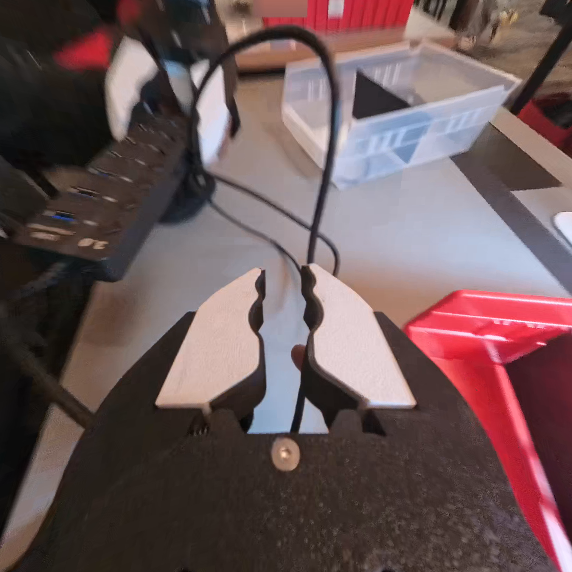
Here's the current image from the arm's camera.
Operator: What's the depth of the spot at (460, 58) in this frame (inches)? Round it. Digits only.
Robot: 16
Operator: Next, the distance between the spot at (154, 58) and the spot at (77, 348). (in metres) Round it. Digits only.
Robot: 0.29
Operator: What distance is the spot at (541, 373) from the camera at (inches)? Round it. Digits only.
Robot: 7
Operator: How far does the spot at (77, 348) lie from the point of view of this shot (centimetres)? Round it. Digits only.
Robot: 26
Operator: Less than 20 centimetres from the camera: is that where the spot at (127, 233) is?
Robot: Yes
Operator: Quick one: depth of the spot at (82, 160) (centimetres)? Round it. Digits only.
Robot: 34
